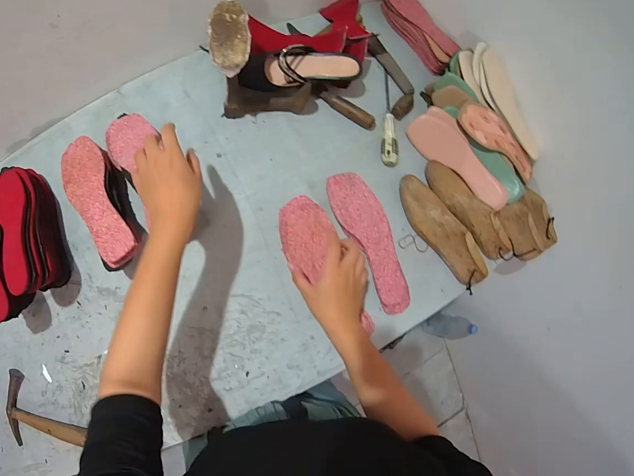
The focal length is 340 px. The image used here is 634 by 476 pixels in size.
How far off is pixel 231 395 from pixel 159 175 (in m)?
0.376

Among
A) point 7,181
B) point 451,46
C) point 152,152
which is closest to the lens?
point 152,152

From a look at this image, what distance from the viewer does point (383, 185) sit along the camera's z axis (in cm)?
62.9

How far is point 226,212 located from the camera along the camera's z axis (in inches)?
21.95

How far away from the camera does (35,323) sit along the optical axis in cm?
45.2

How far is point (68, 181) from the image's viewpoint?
435mm

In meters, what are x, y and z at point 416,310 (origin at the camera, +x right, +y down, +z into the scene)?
(0.188, 0.130, 0.602)

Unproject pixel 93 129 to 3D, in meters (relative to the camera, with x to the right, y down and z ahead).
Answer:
(-0.438, -0.230, 0.549)

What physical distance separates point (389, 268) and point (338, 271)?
16.4 centimetres

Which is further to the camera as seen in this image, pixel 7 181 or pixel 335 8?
pixel 335 8

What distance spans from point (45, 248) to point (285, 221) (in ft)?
1.292

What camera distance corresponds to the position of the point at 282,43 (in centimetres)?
57.7

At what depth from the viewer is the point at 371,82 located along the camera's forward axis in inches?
26.12

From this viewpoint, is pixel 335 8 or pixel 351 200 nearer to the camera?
pixel 351 200

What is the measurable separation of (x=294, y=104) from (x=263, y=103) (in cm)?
5.6

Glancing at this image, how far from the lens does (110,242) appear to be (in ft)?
1.376

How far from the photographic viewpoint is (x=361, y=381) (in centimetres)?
39.7

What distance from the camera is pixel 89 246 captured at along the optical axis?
49.9 centimetres

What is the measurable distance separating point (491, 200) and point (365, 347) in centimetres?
41.5

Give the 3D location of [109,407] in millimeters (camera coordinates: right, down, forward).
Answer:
(-201, 172, 262)

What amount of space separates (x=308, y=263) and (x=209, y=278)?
0.164 m

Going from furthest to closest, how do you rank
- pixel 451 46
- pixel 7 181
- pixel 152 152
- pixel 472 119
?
pixel 451 46 > pixel 472 119 > pixel 7 181 > pixel 152 152

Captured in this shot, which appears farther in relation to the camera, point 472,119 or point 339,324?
point 472,119
